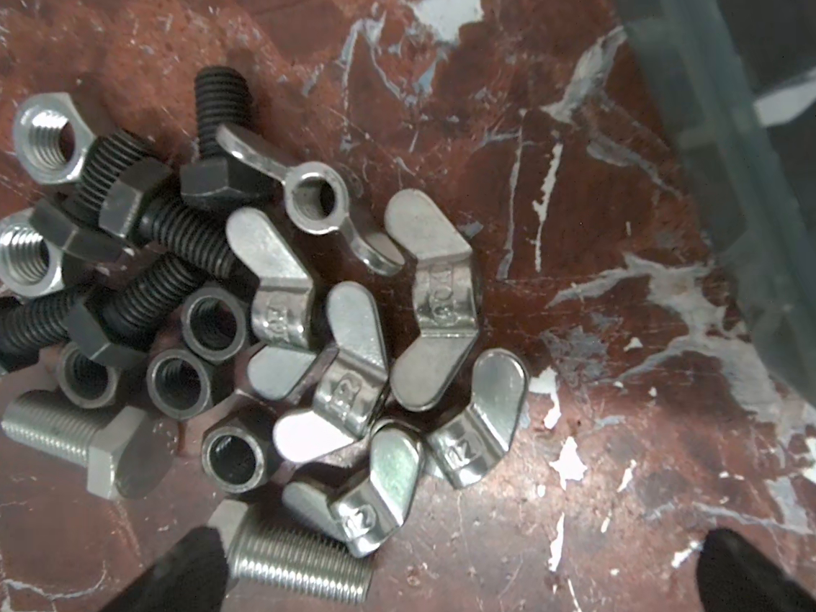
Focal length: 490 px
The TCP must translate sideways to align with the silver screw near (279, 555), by 5.1 cm to the left.
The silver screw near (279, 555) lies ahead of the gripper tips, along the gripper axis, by 3.3 cm.
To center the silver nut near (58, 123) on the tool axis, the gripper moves 11.6 cm to the left and 6.0 cm up.
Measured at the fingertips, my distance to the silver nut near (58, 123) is 15.7 cm.
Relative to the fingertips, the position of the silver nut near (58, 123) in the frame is higher.
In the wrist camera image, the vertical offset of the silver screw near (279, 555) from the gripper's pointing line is 4.8 cm down.
